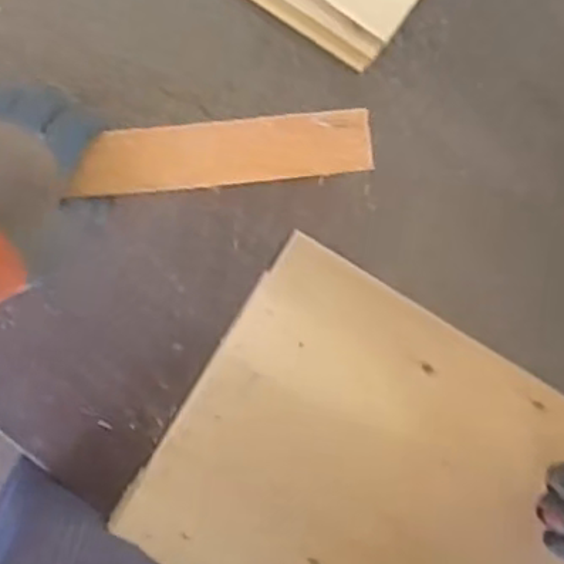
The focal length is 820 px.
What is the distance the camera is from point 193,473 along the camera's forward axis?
0.55 meters

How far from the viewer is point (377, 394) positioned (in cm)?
55.2

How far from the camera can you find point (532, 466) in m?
0.55

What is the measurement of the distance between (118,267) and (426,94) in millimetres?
241

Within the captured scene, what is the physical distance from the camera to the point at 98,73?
537mm

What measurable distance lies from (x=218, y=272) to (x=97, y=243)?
0.273ft

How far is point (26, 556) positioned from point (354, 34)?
1.250ft

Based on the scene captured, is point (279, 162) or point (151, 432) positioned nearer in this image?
point (279, 162)

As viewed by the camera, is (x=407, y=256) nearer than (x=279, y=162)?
No

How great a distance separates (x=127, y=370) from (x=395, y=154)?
23.4 cm

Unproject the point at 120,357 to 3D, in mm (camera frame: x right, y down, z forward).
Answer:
(-110, 49, 562)

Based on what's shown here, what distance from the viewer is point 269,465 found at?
552mm

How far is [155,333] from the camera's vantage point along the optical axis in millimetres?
559

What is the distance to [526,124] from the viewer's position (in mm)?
562

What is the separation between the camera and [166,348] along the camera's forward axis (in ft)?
1.84

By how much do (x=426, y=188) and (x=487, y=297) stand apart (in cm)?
8.7

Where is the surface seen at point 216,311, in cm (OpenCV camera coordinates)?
(-4.5, 1.9, 56.0)

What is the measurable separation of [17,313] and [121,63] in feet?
0.60

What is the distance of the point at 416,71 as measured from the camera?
557mm

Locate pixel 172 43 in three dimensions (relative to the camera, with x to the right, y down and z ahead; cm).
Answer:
(-7.5, -16.3, 54.0)
